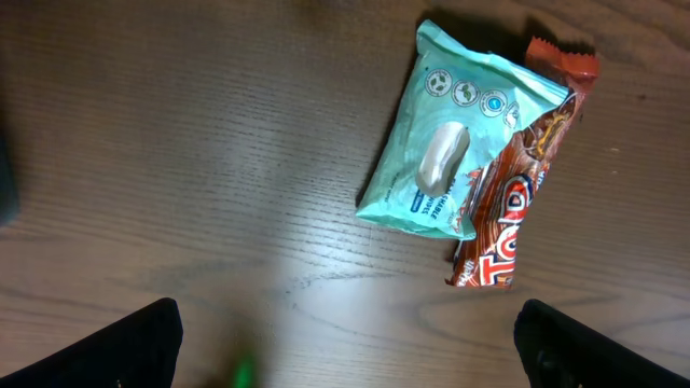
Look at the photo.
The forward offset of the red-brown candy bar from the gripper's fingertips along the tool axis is 12.0 cm.
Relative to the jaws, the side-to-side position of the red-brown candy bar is 10.7 cm right.
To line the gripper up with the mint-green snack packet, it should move 5.7 cm right and 1.8 cm up.
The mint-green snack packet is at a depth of 18.8 cm.
